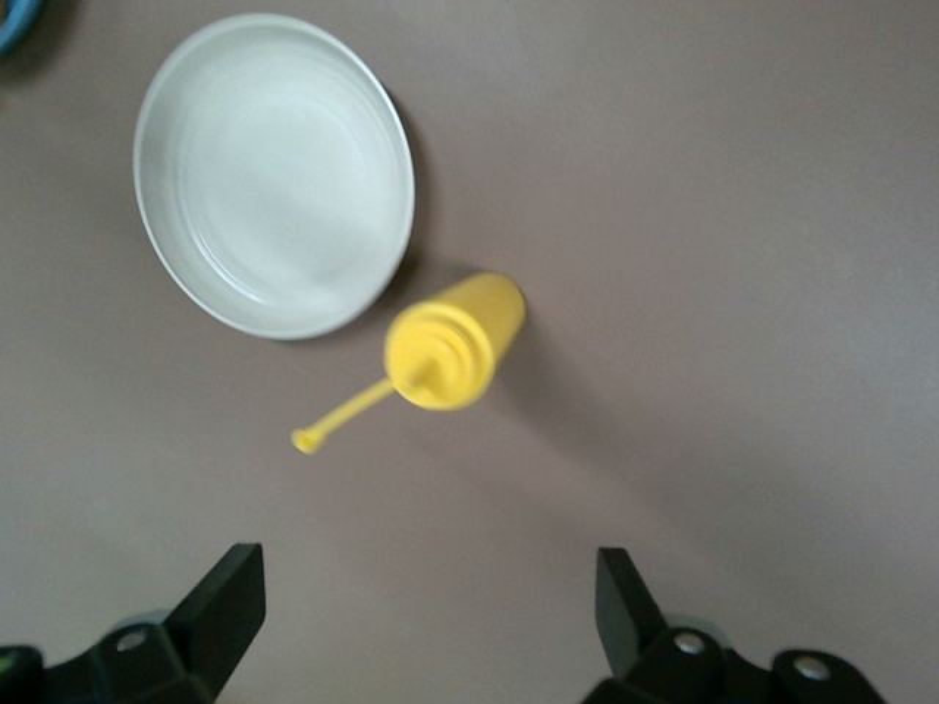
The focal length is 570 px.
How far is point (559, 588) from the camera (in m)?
0.42
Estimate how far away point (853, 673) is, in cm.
9.5
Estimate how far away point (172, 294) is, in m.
0.43
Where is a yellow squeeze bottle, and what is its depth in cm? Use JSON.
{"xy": [448, 343], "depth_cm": 23.4}
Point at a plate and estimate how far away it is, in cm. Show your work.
Position in the image: (275, 169)
Opposite edges: (201, 31), (346, 322)
Apparent size = √((346 - 201)² + (322 - 31)²) = 325 px
True size ≈ 20.1 cm
Depth = focal length · true size / apparent size = 570 · 20.1 / 325 = 35.3 cm
